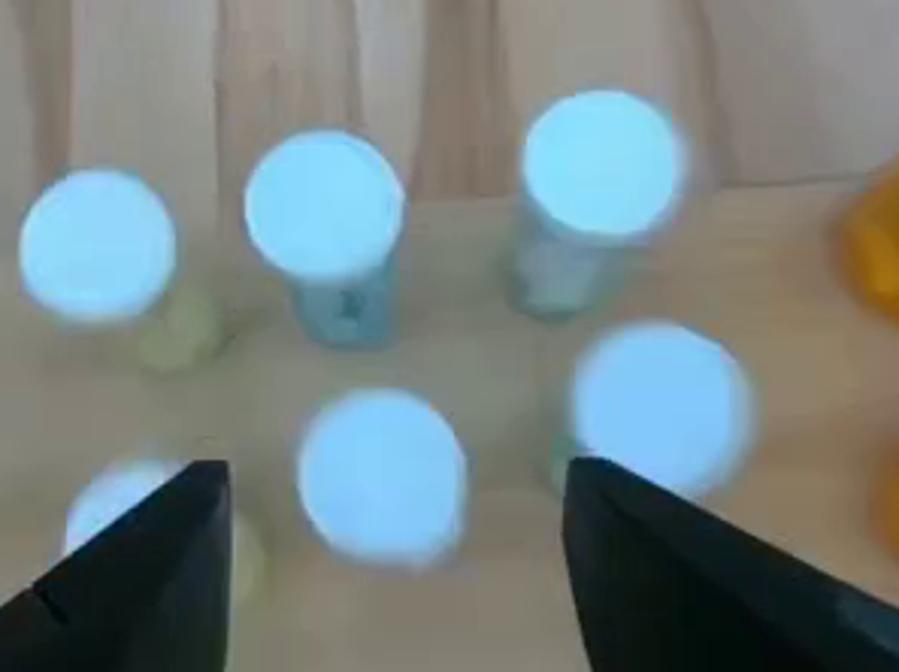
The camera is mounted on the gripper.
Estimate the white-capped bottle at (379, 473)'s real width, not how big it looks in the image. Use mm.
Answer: Best guess: 27 millimetres.
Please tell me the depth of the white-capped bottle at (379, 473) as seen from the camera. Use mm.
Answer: Estimated at 154 millimetres.
